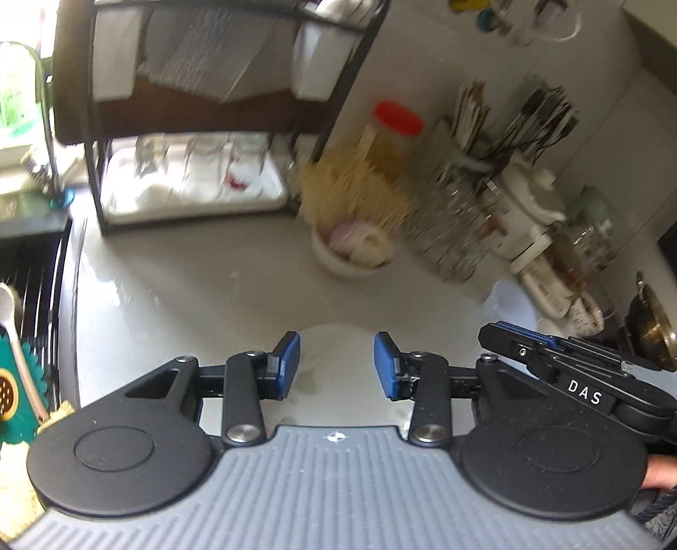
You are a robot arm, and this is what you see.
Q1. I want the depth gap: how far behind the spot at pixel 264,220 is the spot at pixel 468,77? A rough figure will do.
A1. ~8 cm

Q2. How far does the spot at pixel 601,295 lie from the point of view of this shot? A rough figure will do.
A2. ~85 cm

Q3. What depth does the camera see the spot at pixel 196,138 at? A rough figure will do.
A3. ~38 cm

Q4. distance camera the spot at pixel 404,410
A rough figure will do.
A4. ~34 cm

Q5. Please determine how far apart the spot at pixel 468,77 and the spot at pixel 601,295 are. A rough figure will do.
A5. ~90 cm

